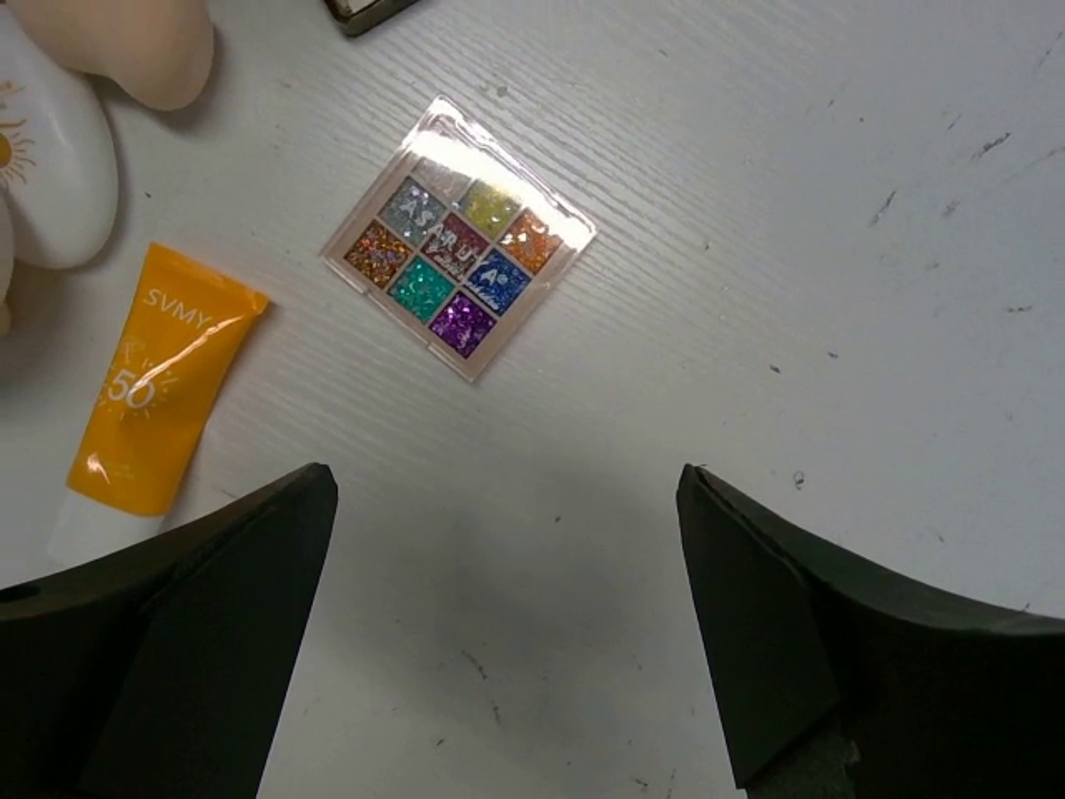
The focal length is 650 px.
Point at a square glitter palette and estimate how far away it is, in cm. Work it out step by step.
Location: (456, 240)
Opposite edges: (380, 176), (537, 305)
Apparent span = √((537 - 380)² + (305 - 176)²) = 203 px
Physical span ≈ 7.1 cm
Depth = focal length · physical span / apparent span = 650 · 7.1 / 203 = 22.7 cm
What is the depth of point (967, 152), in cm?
23.2
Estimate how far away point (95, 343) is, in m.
0.237
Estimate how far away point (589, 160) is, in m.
0.230
